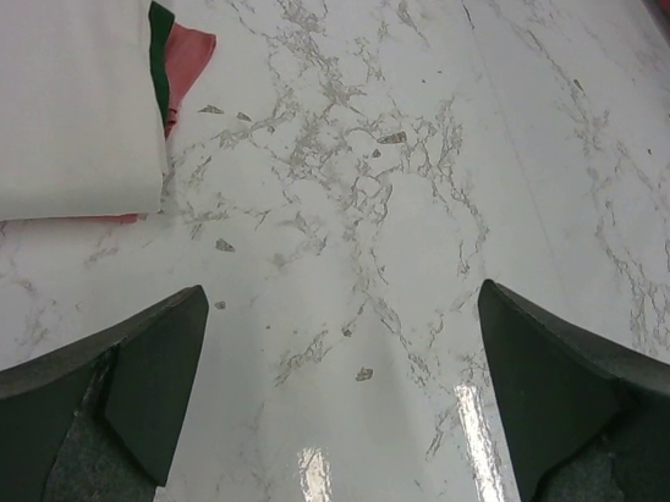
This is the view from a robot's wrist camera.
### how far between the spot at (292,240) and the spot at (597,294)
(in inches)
9.2 inches

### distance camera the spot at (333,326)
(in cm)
26.9 centimeters

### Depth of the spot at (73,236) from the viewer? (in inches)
9.4 inches

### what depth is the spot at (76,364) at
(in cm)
8.7 centimeters

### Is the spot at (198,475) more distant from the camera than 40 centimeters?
nope

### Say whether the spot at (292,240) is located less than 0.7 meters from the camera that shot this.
yep

